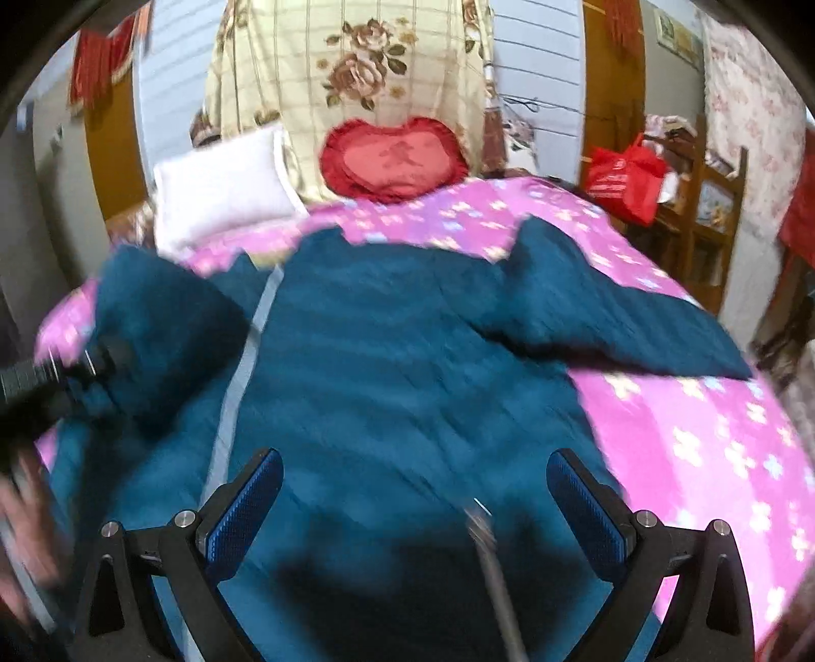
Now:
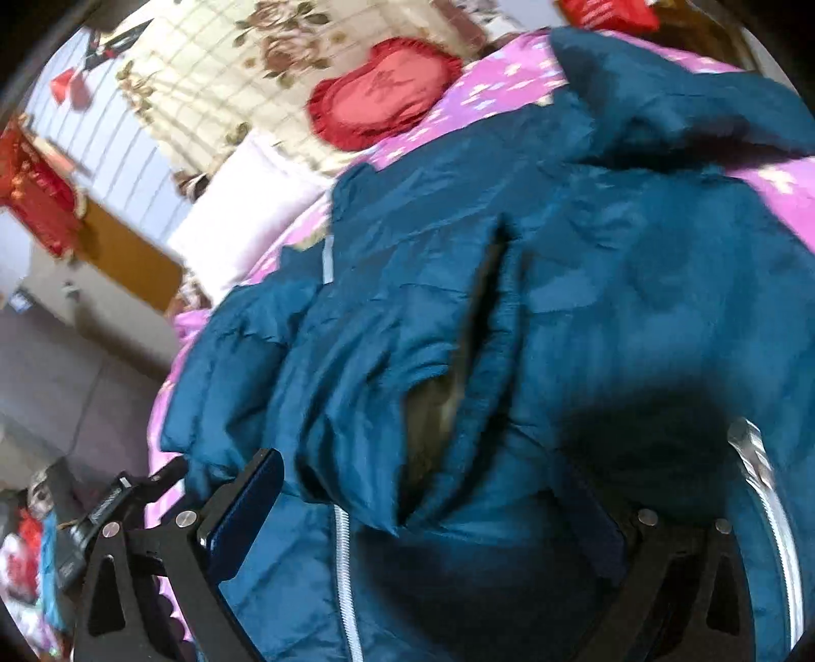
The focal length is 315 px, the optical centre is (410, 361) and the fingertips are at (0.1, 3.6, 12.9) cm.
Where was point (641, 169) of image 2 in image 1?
[503, 347]
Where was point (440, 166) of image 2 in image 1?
[385, 271]
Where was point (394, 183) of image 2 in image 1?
[348, 262]
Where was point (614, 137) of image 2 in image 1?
[495, 321]
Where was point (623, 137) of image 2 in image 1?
[502, 326]
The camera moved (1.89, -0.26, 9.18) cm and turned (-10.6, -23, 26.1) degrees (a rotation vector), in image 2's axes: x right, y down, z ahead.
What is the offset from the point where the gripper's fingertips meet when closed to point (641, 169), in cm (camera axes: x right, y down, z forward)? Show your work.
Same point in image 1: (503, 347)
Lens distortion: too large to triangulate
Depth by eye ≈ 12.1 cm
Right of the camera ≈ 13.6 cm
Down from the camera ≈ -11.3 cm
From the fingertips = (right, down, depth) - fingertips = (13.6, -11.3, 12.1) - (0.1, 3.6, 12.9) = (13.5, -14.9, -0.8) cm
Between the fingers? no
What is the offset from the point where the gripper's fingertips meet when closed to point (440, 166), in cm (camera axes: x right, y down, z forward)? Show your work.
Same point in image 1: (385, 271)
Lens distortion: too large to triangulate
Depth by eye ≈ 25.1 cm
Right of the camera ≈ 2.8 cm
Down from the camera ≈ -18.2 cm
From the fingertips = (right, down, depth) - fingertips = (2.8, -18.2, 25.1) - (0.1, 3.6, 12.9) = (2.7, -21.8, 12.2) cm
Between the fingers? no
